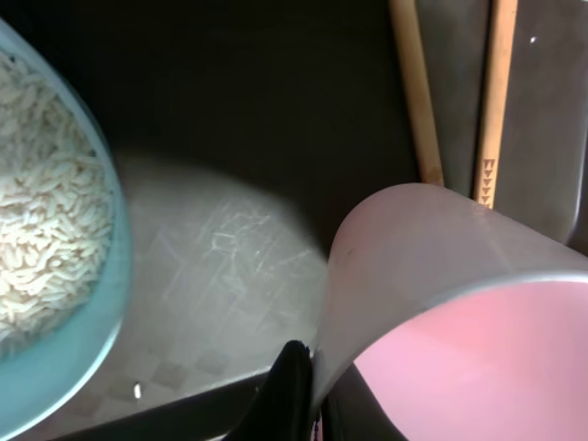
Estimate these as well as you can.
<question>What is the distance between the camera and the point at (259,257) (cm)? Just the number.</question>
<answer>14.9</answer>
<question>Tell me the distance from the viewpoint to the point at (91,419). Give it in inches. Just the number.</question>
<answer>6.3</answer>
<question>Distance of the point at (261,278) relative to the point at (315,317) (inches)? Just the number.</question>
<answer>1.2</answer>
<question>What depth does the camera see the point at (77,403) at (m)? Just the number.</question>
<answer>0.157</answer>
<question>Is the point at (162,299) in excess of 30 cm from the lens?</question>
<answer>no</answer>
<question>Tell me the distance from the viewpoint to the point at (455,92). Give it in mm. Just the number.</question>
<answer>141</answer>
